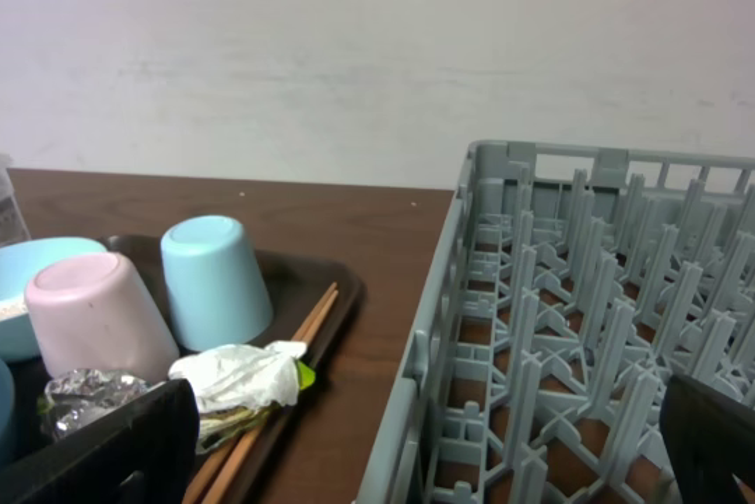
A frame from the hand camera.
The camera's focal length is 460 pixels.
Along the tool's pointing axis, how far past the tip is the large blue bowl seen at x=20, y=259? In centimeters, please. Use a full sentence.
The remaining forward travel before the fingers are even with the large blue bowl seen at x=20, y=259 is 24.4cm.
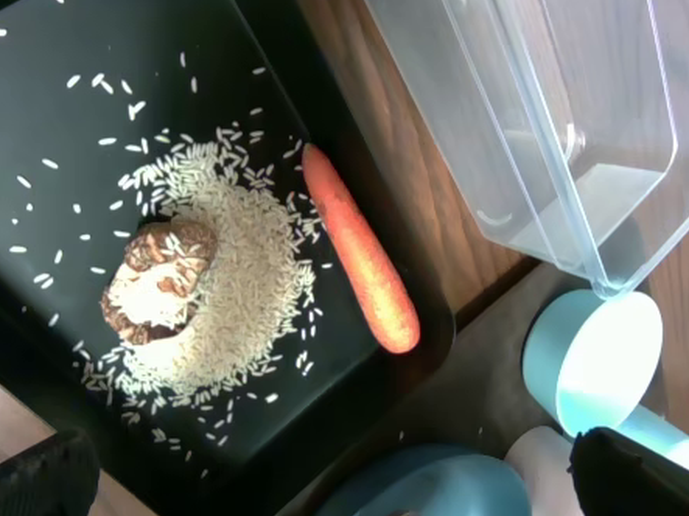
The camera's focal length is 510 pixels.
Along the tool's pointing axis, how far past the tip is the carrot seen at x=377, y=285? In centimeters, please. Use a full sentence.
The remaining forward travel before the fingers are even with the carrot seen at x=377, y=285 is 18.4cm.
